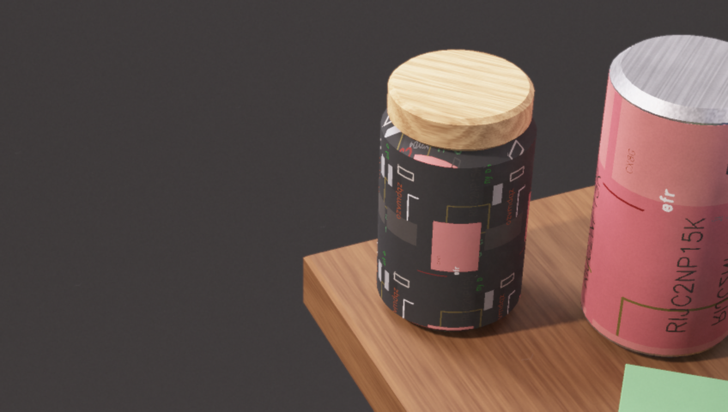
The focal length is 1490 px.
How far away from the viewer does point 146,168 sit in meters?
1.910

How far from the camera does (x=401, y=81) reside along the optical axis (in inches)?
23.51

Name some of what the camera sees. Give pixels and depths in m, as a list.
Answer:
- jar (454, 189): 0.588 m

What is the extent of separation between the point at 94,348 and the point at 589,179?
2.219 feet

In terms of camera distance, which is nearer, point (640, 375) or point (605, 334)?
point (640, 375)

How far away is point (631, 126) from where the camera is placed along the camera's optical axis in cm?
57.2

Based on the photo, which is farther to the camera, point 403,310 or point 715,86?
point 403,310

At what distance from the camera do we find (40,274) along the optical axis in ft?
5.653

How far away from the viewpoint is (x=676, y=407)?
0.549 meters

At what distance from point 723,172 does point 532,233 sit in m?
0.144

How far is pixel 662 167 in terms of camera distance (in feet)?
1.871

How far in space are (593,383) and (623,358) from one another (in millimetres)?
22

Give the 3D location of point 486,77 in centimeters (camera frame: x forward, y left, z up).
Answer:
(60.1, -4.9, 5.2)

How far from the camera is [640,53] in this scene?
0.590 metres

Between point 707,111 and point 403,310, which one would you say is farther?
point 403,310

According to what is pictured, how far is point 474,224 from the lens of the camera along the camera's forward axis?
23.57 inches

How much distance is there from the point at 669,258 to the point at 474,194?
0.268 feet

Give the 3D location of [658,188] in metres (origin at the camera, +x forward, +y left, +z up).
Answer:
(0.576, -0.114, 0.007)
